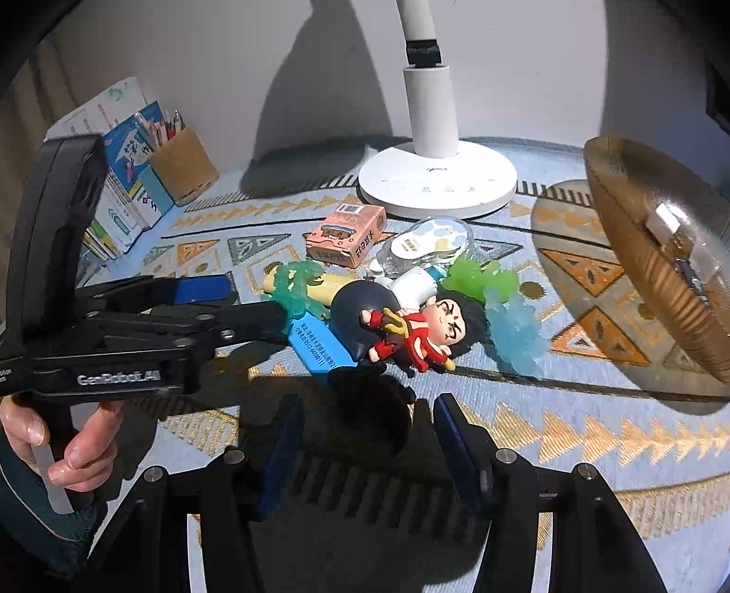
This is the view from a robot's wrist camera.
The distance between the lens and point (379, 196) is 238 mm.
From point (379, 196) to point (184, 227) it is 297 mm.
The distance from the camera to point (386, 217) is 231 mm.
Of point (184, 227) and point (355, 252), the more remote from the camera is point (184, 227).
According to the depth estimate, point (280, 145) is 392 mm from the camera.
